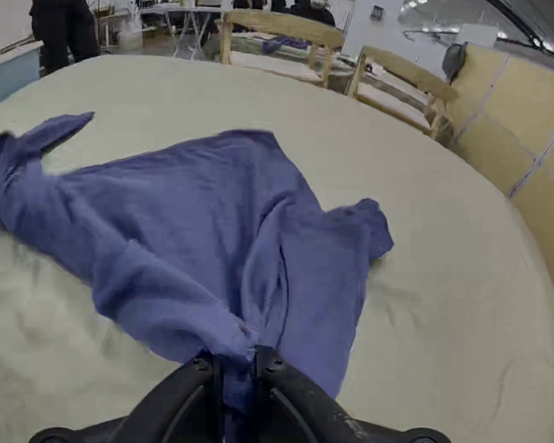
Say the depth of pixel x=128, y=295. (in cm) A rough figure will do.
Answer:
Maybe 14 cm.
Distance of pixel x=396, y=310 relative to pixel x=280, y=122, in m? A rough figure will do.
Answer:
Estimated: 0.38 m.
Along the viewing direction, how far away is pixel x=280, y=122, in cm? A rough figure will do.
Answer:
45 cm, roughly.
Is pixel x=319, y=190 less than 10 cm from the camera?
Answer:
no
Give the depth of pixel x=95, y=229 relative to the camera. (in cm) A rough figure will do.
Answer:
That's 16 cm.
